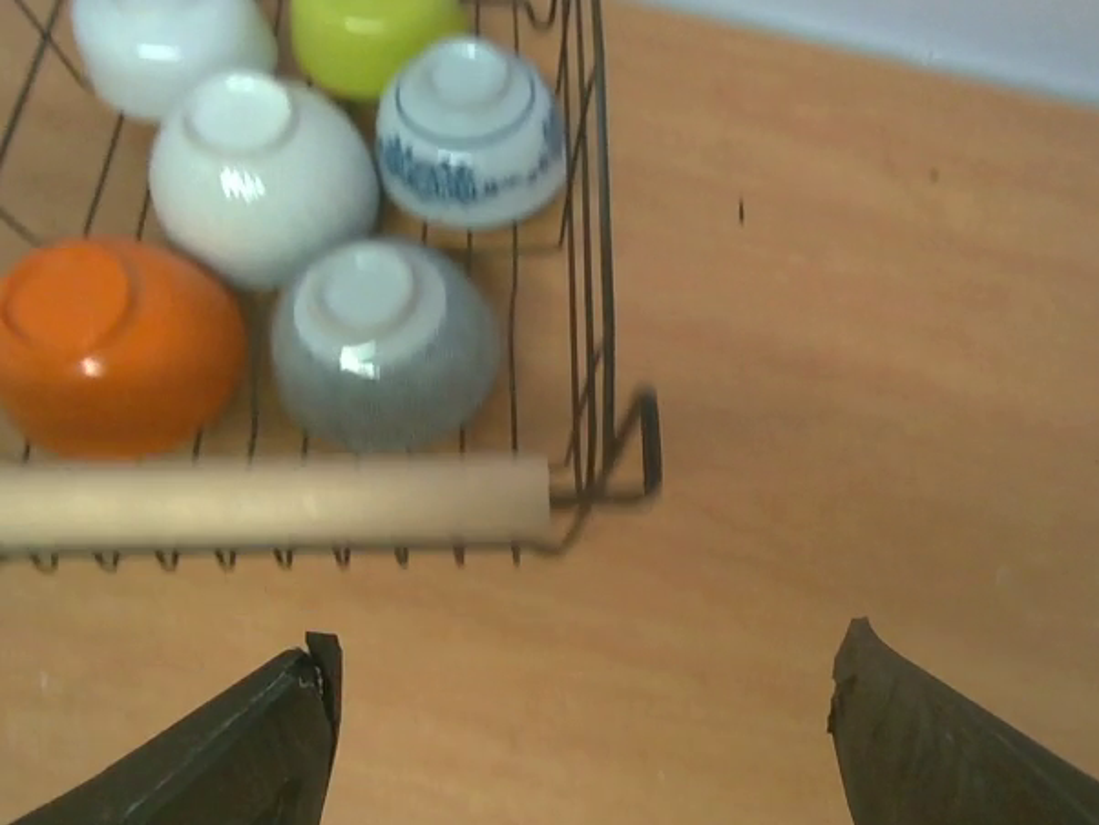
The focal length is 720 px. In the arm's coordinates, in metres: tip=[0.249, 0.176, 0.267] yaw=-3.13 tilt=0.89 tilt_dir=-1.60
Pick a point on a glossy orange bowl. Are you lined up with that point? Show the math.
Glossy orange bowl: pixel (123, 338)
Going straight down, the gripper lands at: (554, 745)
Gap right in the picture ≈ -0.195 m
Gap up in the picture ≈ 0.161 m
Picture right, in the arm's axes = (cos(yaw), sin(yaw)) = (cos(-3.13), sin(-3.13)) = (-1.000, -0.012)
Picture up, in the arm's axes = (-sin(yaw), cos(yaw)) = (0.012, -1.000)
Move = gap right × picture right + gap up × picture up = -0.195 × (-1.000, -0.012) + 0.161 × (0.012, -1.000) = (0.197, -0.159) m
Target = tip + move = (0.249, 0.176) + (0.197, -0.159) = (0.446, 0.017) m
Length of the move = √(0.197² + (-0.159)²) = 0.253 m
Lined up (within 0.02 m)? 0.253 ≥ 0.02, so no
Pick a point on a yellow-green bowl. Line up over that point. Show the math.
Yellow-green bowl: pixel (351, 44)
Going straight down, the gripper lands at: (554, 745)
Gap right in the picture ≈ -0.128 m
Gap up in the picture ≈ 0.373 m
Picture right, in the arm's axes = (cos(yaw), sin(yaw)) = (cos(-3.13), sin(-3.13)) = (-1.000, -0.012)
Picture up, in the arm's axes = (-sin(yaw), cos(yaw)) = (0.012, -1.000)
Move = gap right × picture right + gap up × picture up = -0.128 × (-1.000, -0.012) + 0.373 × (0.012, -1.000) = (0.132, -0.371) m
Target = tip + move = (0.249, 0.176) + (0.132, -0.371) = (0.381, -0.195) m
Length of the move = √(0.132² + (-0.371)²) = 0.394 m
Lined up to begin with (within 0.02 m)? 0.394 ≥ 0.02, so no
